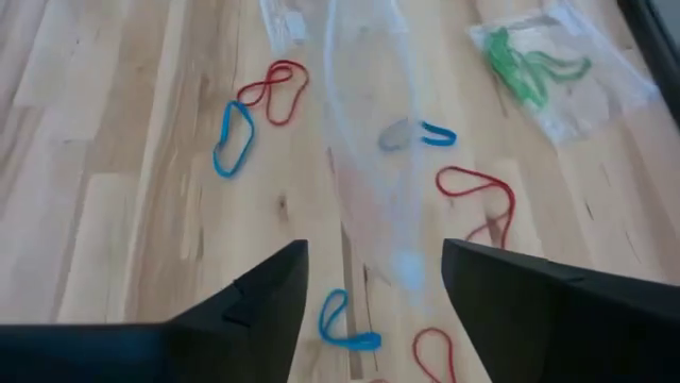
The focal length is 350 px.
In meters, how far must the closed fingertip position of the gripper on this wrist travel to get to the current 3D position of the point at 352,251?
0.185

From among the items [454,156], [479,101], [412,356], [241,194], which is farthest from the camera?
[479,101]

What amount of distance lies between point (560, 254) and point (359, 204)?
0.182 meters

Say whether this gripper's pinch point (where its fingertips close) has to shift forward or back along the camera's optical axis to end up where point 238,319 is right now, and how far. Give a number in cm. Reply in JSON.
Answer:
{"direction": "back", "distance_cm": 5.1}

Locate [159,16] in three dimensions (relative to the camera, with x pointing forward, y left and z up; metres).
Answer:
(0.378, 0.201, 0.197)

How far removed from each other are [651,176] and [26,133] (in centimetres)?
60.1

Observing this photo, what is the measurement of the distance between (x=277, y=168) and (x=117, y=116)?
0.166m

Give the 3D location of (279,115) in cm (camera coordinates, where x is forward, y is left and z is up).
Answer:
(33.8, 6.0, 7.7)

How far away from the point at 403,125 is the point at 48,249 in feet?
1.079

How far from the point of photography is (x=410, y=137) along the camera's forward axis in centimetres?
33.6

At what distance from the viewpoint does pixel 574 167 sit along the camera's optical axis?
33.3 cm

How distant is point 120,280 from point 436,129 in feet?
1.017

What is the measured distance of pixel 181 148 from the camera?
32.0 cm

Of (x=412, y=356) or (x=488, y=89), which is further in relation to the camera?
(x=488, y=89)

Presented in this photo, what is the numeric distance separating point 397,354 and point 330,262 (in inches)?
3.47

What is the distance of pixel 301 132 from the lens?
33.2 cm

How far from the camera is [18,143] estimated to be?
314mm

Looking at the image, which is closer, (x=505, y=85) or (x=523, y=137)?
(x=523, y=137)

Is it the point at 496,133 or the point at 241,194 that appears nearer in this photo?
the point at 241,194

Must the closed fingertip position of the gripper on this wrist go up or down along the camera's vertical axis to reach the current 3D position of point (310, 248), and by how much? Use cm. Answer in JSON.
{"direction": "down", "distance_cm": 2.7}

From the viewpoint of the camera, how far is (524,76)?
1.203ft

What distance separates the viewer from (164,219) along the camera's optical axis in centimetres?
29.4

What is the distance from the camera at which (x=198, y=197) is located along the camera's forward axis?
0.303 m

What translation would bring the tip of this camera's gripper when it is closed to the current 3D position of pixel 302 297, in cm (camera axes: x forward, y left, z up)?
(-1.6, 2.1, -0.9)

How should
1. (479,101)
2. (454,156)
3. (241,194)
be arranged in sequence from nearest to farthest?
1. (241,194)
2. (454,156)
3. (479,101)

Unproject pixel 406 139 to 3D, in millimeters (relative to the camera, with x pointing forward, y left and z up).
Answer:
(335, -64, 53)

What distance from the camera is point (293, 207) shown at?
304 millimetres
